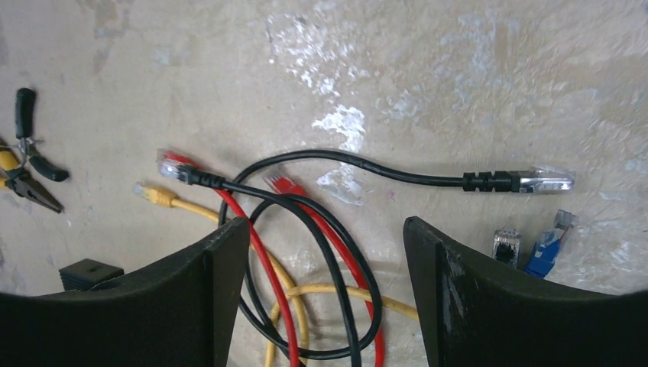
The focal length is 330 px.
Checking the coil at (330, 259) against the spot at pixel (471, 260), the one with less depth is the spot at pixel (471, 260).
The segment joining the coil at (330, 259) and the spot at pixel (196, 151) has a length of 5 in.
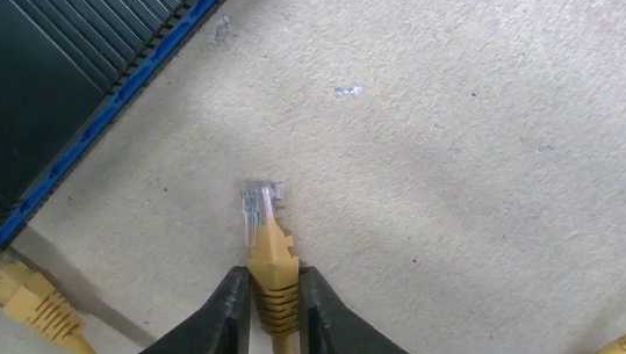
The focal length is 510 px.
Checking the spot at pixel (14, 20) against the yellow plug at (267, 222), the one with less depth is the spot at pixel (14, 20).
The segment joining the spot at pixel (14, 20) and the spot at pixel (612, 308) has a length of 7 in.
